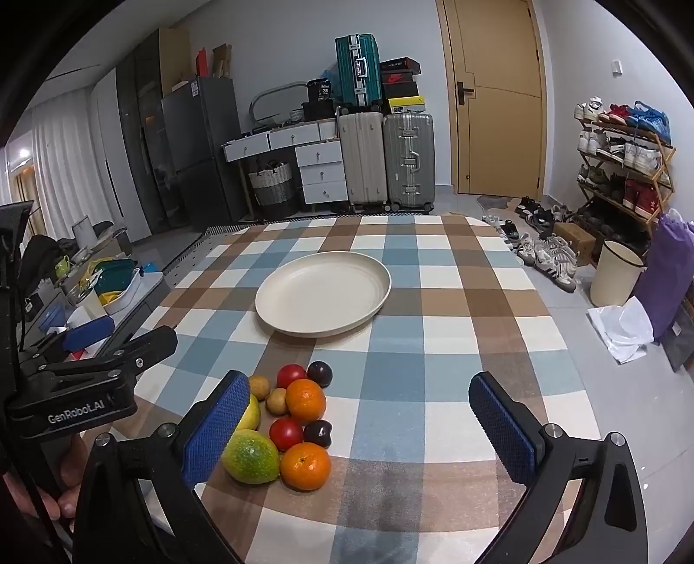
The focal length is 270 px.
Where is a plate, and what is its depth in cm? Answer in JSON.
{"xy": [321, 294], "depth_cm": 39.7}
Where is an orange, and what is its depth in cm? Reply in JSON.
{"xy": [304, 467], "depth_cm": 17.2}
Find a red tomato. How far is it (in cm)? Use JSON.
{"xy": [290, 372], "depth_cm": 25.7}
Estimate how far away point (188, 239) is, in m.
2.070
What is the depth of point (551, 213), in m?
1.470
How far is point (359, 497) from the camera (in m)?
0.175
